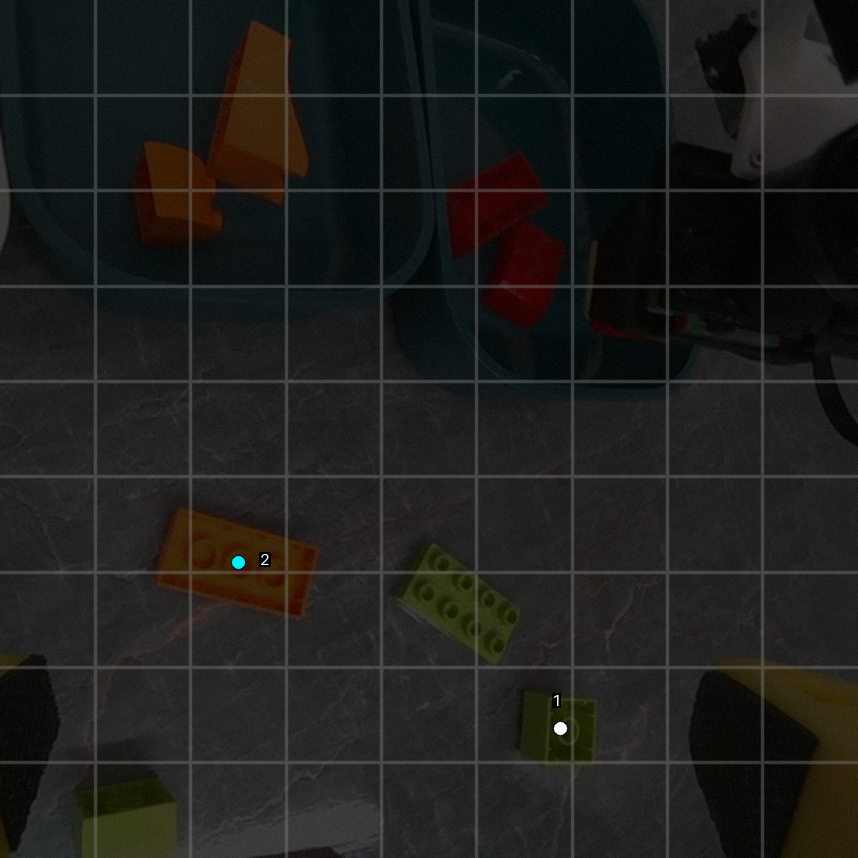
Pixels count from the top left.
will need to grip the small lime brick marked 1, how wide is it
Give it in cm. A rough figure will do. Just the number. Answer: 4
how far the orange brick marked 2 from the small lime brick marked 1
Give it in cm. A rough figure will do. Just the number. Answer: 18
